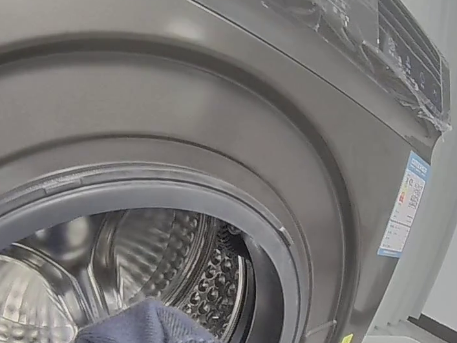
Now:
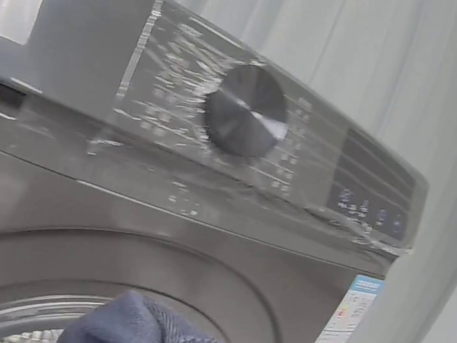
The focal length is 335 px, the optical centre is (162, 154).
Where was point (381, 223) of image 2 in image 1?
[423, 86]
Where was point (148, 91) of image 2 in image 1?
out of view
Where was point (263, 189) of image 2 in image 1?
[325, 13]
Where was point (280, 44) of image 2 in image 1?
out of view
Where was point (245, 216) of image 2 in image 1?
[312, 46]
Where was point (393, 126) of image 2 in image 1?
hidden
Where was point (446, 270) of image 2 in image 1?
[441, 222]
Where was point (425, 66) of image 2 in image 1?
hidden
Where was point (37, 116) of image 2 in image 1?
out of view
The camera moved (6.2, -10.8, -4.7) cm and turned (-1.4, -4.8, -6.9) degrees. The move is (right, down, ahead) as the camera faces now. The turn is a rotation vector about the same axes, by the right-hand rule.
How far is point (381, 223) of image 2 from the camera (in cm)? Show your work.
Same point in image 1: (423, 86)
Lens distortion: too large to triangulate
Depth by eye ≈ 29.2 cm
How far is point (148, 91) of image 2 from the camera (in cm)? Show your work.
Same point in image 1: out of view, so can't triangulate
Depth by eye ≈ 19.4 cm
